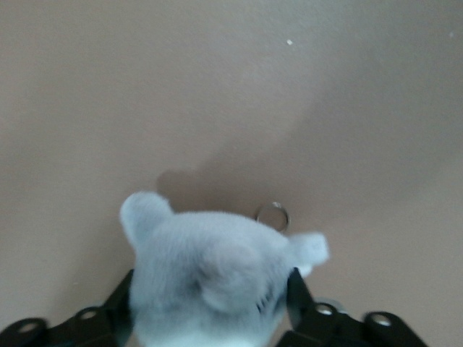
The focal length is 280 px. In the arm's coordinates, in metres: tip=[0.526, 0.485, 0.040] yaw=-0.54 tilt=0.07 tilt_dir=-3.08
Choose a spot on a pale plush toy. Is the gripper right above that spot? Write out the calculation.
Pale plush toy: at (210, 286)
Spot straight below the gripper: (214, 276)
Gap right in the picture ≈ 0.003 m
Gap up in the picture ≈ 0.017 m, ignoring height (the point only appears below the landing spot because of the viewpoint)
Picture right, in the arm's axes = (cos(yaw), sin(yaw)) = (cos(-0.54), sin(-0.54)) = (0.858, -0.514)
Picture up, in the arm's axes = (-sin(yaw), cos(yaw)) = (0.514, 0.858)
Move = gap right × picture right + gap up × picture up = 0.003 × (0.858, -0.514) + 0.017 × (0.514, 0.858) = (0.011, 0.013) m
Goal = tip + move = (0.526, 0.485) + (0.011, 0.013) = (0.537, 0.498) m
Distance to move = √(0.011² + 0.013²) = 0.017 m
Lined up (within 0.02 m)? 0.017 < 0.02, so yes
